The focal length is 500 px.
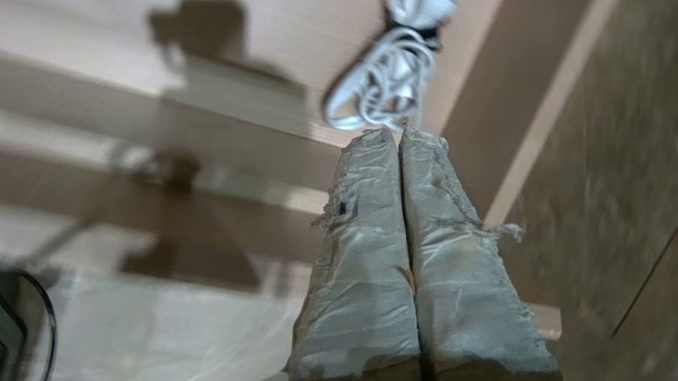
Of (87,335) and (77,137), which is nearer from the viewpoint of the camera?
(77,137)

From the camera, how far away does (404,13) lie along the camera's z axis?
40.4 cm

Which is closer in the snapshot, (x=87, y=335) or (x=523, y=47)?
(x=523, y=47)

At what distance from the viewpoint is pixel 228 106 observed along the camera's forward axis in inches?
16.14

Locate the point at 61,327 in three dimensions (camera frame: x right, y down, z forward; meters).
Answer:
(-0.407, 0.201, 0.749)

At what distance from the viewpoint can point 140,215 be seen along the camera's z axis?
0.333 meters

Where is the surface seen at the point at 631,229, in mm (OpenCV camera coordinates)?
(239, 32, 401)

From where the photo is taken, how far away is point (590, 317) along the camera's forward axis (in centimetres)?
42.4

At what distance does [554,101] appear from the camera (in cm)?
35.3

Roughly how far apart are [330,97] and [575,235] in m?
0.256

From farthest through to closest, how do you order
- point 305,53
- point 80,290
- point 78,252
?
1. point 80,290
2. point 305,53
3. point 78,252

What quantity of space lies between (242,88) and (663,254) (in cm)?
35.1

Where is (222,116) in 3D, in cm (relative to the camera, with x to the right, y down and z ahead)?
(-9.5, -6.1, 41.3)

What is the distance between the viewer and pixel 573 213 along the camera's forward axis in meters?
0.460

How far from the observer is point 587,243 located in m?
0.439

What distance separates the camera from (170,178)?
14.88 inches

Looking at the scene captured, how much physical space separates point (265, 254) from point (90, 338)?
567mm

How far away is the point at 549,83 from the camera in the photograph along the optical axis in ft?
1.151

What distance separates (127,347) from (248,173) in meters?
0.537

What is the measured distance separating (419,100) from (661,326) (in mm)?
256

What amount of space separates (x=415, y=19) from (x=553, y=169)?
8.39 inches

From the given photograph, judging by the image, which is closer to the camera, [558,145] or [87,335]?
[558,145]

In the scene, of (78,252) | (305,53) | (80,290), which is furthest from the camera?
(80,290)
